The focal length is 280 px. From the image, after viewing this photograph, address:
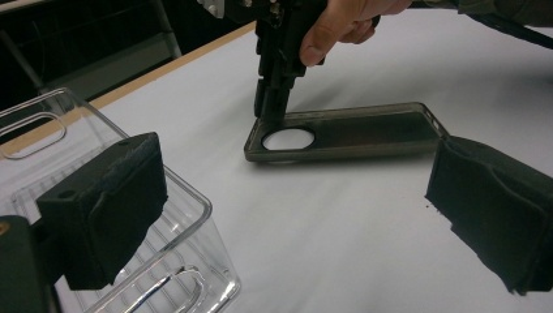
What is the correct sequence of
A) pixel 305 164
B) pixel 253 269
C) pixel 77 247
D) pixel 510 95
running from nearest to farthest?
pixel 77 247 < pixel 253 269 < pixel 305 164 < pixel 510 95

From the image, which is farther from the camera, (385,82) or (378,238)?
(385,82)

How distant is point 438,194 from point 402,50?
37.7cm

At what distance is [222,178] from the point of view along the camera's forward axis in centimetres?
25.4

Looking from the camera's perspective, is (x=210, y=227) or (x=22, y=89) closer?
(x=210, y=227)

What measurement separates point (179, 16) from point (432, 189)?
2503 mm

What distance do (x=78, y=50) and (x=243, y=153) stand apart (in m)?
1.963

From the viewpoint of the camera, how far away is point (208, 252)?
13.9cm

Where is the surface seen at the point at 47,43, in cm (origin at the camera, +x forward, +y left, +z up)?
(152.1, 123.9, 61.3)

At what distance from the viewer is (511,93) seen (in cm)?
28.5

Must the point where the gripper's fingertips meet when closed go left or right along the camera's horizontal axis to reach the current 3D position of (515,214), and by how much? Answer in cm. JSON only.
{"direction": "right", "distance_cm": 4.2}

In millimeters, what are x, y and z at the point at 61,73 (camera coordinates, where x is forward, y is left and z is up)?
(1501, 1146, 445)

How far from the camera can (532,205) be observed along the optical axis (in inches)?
2.23

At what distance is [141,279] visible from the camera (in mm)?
116

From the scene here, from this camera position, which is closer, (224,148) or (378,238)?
(378,238)

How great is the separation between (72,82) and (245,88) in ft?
5.059

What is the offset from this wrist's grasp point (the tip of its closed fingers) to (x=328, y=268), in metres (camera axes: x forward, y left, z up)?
(0.065, -0.023, -0.068)

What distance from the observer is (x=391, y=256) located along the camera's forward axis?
17.6 centimetres

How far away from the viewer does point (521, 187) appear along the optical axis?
0.059 metres

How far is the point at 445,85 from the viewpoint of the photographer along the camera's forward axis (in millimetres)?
314

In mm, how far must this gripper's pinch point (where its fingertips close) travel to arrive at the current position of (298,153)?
136

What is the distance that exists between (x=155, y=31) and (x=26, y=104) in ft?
6.831

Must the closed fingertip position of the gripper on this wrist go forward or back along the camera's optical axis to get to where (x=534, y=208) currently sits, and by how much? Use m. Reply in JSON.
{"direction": "back", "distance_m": 0.055}

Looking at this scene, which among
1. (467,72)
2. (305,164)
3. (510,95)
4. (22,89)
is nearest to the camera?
(305,164)

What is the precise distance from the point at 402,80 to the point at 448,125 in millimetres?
97

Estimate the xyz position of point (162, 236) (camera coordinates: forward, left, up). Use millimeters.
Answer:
(213, 86, -60)

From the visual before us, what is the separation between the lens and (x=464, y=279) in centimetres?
15.9
